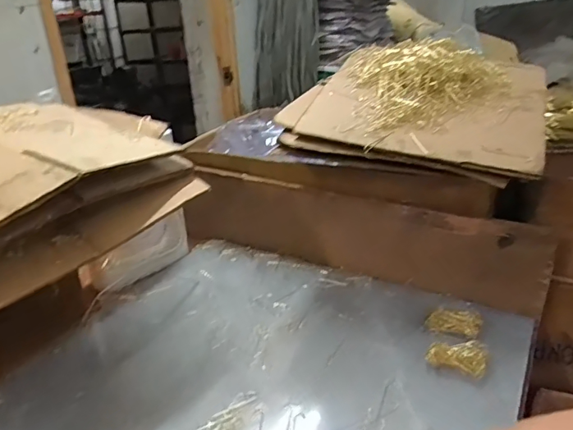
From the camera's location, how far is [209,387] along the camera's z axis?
2.003 feet

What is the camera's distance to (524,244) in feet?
2.279

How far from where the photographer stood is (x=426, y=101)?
75.9cm

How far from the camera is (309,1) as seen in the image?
68.65 inches

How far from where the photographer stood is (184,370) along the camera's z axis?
0.650 meters

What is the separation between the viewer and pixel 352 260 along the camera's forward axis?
33.88 inches

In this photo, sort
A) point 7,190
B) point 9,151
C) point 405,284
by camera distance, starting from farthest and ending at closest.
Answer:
point 405,284
point 9,151
point 7,190

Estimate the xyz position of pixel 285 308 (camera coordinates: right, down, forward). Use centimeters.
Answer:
(-0.2, 14.9, 75.6)

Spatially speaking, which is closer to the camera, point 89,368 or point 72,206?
point 72,206

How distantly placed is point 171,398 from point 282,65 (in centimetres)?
147.1

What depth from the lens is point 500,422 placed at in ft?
1.777

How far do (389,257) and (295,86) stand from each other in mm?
1184

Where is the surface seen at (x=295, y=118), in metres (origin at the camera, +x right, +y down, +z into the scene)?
(0.015, -0.152, 0.752)

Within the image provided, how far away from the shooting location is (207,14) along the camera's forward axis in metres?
1.749

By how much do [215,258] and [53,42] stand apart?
24.79 inches

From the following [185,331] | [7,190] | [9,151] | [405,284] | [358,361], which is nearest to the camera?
[7,190]

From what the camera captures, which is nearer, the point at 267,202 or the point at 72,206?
the point at 72,206

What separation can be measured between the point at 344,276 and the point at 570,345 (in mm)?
372

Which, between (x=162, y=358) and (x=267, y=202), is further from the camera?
(x=267, y=202)

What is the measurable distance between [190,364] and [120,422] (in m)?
0.116

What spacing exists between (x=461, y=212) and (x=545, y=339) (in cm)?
25.9

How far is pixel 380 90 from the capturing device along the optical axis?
785mm

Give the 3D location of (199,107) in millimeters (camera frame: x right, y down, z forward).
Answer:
(-357, -438, 1952)
